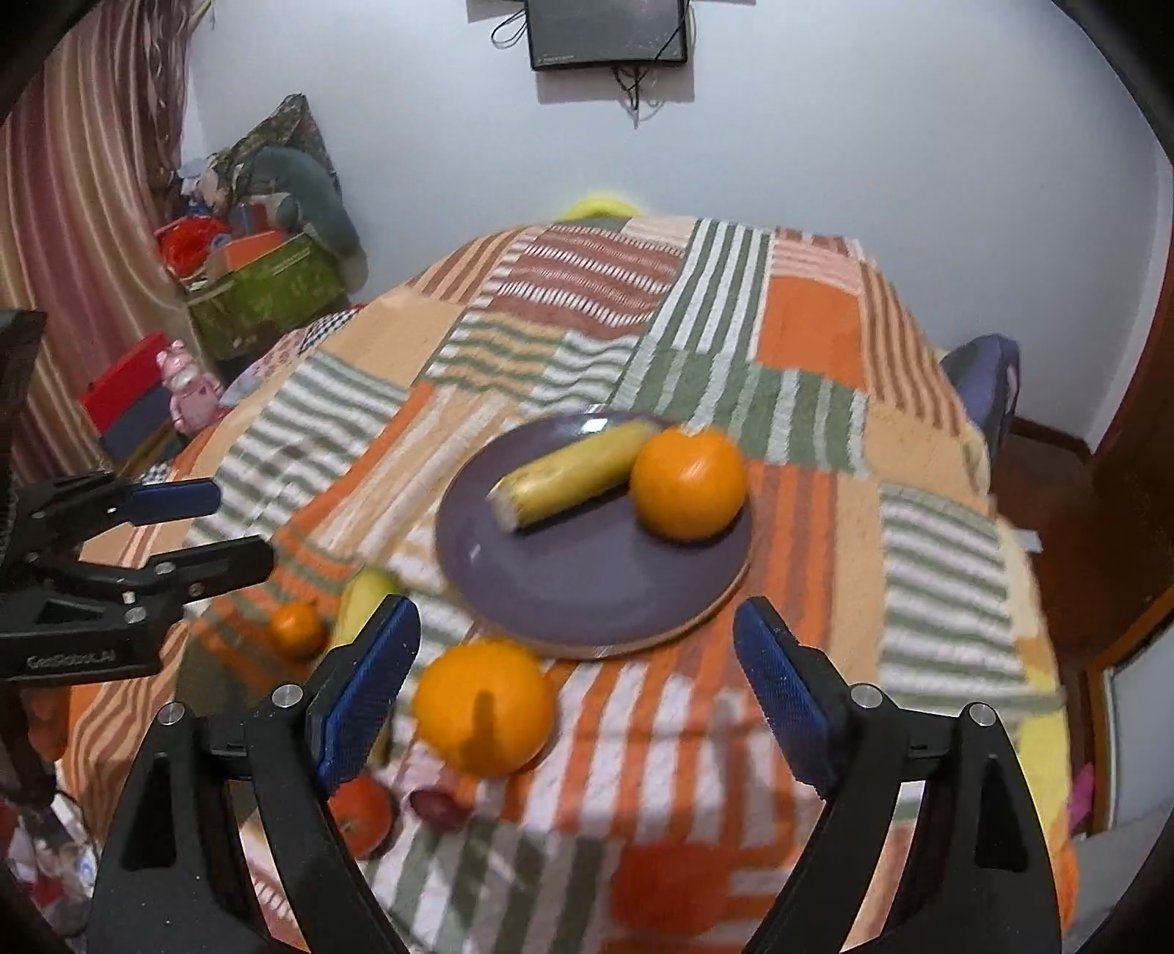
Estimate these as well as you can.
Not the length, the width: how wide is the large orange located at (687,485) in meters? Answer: 0.065
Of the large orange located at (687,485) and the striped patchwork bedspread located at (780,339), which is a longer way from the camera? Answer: striped patchwork bedspread
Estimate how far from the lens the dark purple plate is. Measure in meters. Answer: 0.243
